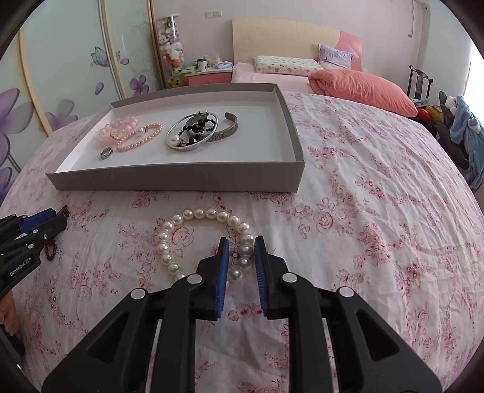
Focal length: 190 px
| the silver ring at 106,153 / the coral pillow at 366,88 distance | 120.3 centimetres |
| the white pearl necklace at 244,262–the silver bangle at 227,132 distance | 15.0 centimetres |
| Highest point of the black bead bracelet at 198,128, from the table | 1.5 centimetres |
